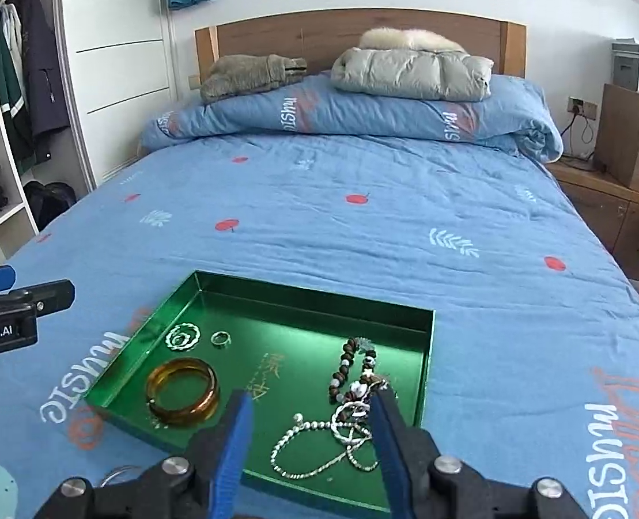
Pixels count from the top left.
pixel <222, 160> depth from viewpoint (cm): 99.3
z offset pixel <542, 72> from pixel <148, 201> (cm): 46.3
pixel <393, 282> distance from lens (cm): 46.9
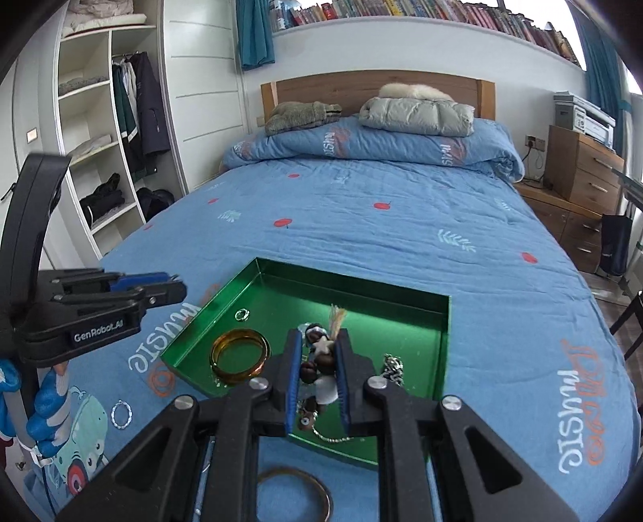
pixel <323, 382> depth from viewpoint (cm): 10.7
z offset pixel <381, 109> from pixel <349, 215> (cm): 34.4
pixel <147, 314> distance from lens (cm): 34.8
